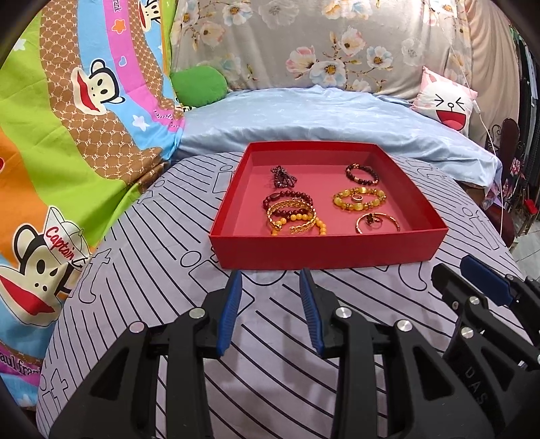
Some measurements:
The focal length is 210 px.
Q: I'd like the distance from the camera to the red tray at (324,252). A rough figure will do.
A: Somewhere near 7in.
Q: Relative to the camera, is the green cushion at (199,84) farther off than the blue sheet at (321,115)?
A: Yes.
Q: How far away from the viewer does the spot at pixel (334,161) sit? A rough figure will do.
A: 14in.
